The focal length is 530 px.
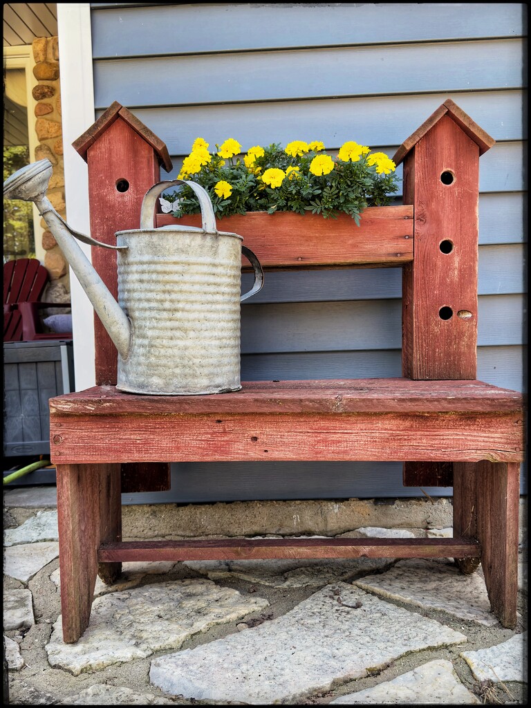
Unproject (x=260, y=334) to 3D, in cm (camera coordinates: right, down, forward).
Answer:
(-2, -7, 198)

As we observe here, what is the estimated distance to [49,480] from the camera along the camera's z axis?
2.66 metres

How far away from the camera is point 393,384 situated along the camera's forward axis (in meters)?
1.52

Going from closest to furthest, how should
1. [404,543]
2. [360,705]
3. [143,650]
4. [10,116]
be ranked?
1. [360,705]
2. [143,650]
3. [404,543]
4. [10,116]

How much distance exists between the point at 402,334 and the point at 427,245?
0.37 m

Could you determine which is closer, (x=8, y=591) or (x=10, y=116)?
(x=8, y=591)

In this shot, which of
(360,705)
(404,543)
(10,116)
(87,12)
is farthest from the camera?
(10,116)

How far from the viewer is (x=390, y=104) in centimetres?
191

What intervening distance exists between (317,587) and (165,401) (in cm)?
76

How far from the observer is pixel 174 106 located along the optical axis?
6.29 feet

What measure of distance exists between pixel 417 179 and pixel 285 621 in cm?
131

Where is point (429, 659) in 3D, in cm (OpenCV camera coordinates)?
(37, 69, 120)

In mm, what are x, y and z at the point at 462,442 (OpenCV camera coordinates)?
(484, 218, 1292)

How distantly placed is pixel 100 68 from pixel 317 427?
1536 millimetres

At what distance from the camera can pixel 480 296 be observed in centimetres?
196

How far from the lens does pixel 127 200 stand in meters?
1.63

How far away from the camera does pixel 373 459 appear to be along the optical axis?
1.30 metres

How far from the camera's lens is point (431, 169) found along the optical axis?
160 cm

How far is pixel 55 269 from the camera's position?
11.6 feet

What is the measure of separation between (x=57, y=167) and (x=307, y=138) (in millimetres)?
2239

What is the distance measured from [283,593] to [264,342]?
0.87 meters

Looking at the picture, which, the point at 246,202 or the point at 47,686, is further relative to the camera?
the point at 246,202
